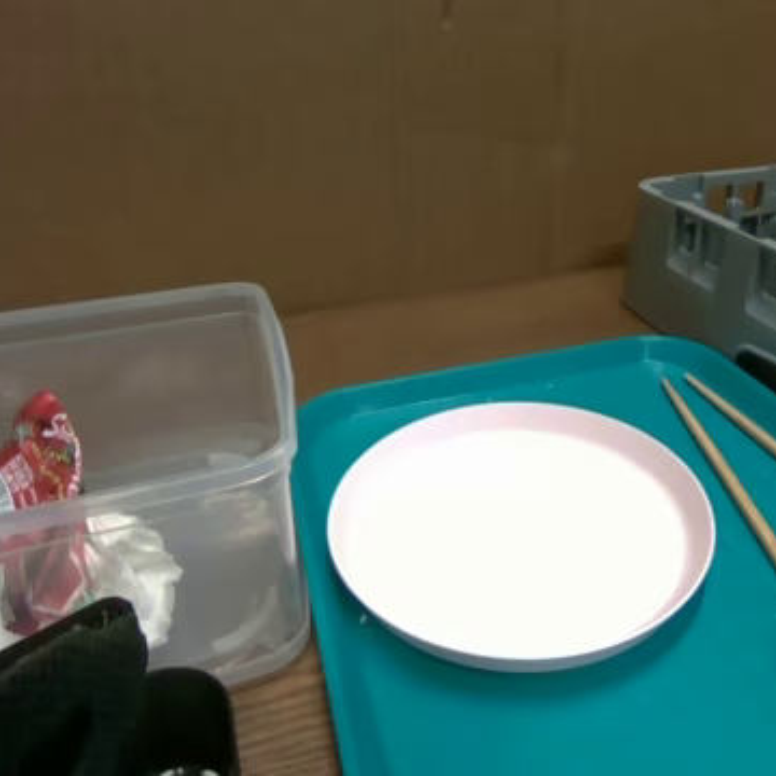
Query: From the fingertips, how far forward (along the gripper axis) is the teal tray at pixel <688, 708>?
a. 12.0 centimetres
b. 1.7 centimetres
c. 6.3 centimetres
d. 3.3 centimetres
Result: a.
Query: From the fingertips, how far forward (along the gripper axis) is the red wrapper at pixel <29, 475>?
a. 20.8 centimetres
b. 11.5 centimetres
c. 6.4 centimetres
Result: a.
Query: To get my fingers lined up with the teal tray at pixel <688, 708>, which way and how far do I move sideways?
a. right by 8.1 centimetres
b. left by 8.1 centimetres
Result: a.
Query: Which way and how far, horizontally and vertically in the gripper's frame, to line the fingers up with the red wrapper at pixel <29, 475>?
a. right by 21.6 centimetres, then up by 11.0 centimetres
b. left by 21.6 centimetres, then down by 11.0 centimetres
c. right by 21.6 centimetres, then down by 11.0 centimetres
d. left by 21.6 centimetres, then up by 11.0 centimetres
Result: b.
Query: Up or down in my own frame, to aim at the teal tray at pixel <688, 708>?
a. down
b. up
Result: a.
